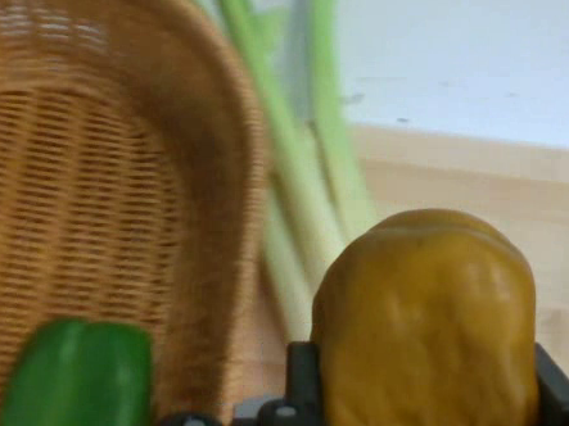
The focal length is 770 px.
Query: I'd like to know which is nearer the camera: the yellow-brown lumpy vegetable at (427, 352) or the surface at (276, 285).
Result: the yellow-brown lumpy vegetable at (427, 352)
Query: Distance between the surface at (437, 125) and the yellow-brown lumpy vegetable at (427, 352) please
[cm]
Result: It comes to 31.6 centimeters.
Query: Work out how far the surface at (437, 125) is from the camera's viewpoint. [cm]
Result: It's 44.9 centimeters away.
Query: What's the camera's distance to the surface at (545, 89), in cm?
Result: Maybe 45.6 centimeters.
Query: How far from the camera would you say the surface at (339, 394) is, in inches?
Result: 5.9 inches from the camera.
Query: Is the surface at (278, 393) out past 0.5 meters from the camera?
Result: nope
